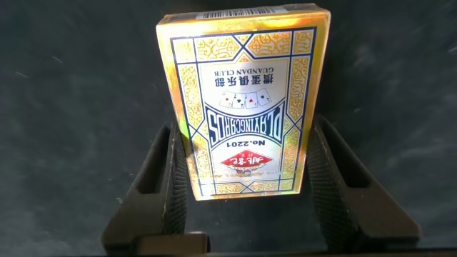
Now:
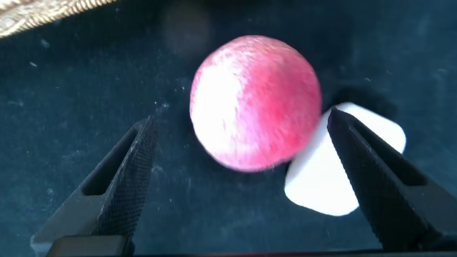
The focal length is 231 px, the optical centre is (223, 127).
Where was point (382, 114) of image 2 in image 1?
out of view
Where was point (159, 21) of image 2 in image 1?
out of view
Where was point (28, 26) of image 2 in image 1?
out of view
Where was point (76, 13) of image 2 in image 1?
out of view
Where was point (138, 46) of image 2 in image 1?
out of view
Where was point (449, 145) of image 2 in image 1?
out of view
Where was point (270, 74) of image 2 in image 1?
out of view
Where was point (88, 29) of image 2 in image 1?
out of view
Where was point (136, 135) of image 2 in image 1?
on the gripper
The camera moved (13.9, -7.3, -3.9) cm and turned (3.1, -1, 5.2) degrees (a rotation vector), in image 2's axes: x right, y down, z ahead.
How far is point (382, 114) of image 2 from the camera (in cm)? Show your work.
Same point in image 1: out of view, so can't triangulate
Depth by eye ≈ 17.0 cm
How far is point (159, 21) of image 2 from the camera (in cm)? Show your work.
Same point in image 1: out of view, so can't triangulate
Depth by eye ≈ 13.5 cm
